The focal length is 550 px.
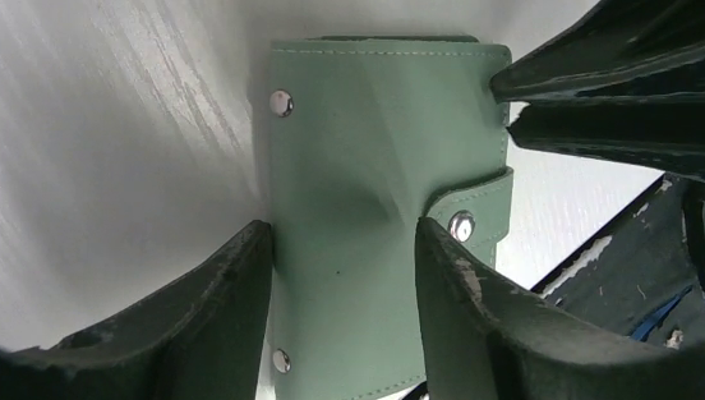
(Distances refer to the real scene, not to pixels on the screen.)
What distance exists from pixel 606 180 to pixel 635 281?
0.06 metres

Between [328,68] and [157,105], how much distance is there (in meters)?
0.04

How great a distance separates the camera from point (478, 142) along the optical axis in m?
0.17

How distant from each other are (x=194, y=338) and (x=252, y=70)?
82 millimetres

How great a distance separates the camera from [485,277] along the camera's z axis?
0.10 m

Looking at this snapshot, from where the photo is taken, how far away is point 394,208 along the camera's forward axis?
15.5 centimetres

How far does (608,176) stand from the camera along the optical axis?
0.753 ft

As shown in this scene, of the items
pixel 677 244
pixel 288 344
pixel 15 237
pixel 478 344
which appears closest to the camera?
pixel 478 344

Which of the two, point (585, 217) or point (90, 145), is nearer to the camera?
point (90, 145)

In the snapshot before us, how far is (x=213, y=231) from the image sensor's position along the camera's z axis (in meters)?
0.14

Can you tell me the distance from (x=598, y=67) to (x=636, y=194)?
0.13 m

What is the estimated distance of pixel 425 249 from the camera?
0.408 feet

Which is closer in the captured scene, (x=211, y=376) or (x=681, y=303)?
(x=211, y=376)

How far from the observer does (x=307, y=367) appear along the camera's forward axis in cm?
15.6

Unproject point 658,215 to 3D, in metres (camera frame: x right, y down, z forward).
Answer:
(0.140, 0.007, 0.254)

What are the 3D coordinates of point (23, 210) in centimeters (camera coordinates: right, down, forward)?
(-7.3, 0.2, 12.1)

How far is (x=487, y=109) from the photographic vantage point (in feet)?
0.55

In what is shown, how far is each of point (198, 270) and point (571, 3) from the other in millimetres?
163

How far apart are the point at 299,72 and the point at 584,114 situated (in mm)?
80

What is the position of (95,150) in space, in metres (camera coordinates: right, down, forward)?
(-0.059, -0.012, 0.125)

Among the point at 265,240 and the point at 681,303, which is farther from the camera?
the point at 681,303

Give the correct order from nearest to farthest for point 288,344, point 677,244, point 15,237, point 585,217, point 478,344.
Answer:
point 478,344 → point 15,237 → point 288,344 → point 585,217 → point 677,244

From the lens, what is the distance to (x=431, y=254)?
0.383ft
